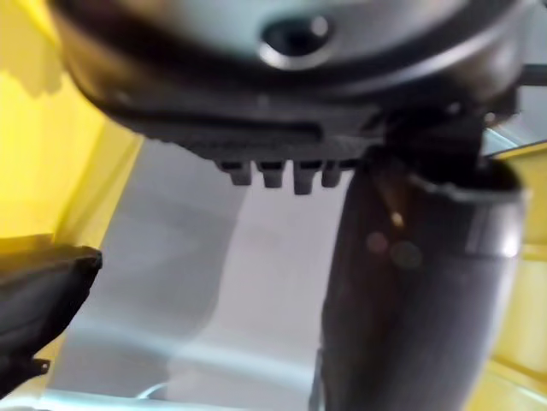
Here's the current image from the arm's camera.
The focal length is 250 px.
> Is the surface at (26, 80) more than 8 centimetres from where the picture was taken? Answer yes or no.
Yes.
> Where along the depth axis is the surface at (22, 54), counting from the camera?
16.0 centimetres.
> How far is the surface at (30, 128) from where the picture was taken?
19.4 centimetres.
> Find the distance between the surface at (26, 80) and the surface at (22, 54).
1.9 centimetres.
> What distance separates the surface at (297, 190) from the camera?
12.9 centimetres.
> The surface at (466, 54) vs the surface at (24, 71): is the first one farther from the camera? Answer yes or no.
No.
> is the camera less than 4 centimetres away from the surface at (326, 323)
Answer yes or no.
No.
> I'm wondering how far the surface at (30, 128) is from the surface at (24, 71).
4.5 centimetres.
